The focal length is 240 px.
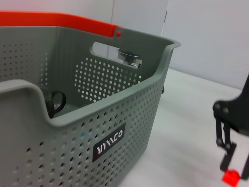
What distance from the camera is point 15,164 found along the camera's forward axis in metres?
0.16

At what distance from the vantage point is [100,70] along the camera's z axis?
458 mm

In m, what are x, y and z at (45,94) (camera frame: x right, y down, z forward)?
(-0.112, -0.001, 0.350)

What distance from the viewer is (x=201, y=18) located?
846mm

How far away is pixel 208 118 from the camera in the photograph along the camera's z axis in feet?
1.88

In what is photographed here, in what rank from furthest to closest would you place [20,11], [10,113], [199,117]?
[199,117], [20,11], [10,113]

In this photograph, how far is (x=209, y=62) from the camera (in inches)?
34.33

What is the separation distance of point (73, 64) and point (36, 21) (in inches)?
4.17

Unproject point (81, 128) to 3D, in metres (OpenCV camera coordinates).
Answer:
(-0.034, 0.029, 0.201)

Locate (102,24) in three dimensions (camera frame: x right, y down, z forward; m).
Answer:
(-0.036, -0.128, 0.432)

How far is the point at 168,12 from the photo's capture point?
0.90 m

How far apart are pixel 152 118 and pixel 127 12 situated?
16.10 inches

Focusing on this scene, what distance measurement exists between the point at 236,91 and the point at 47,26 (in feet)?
2.12

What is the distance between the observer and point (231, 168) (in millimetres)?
409

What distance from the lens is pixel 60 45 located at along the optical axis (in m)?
0.46

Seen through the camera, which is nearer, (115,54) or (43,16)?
(43,16)

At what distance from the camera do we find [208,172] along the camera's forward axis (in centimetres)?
39.1

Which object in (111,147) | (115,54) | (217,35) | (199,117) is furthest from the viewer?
(217,35)

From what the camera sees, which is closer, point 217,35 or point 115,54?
point 115,54

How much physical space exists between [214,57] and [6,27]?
70.6cm

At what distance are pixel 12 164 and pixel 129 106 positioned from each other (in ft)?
0.45

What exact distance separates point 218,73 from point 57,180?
0.80 meters
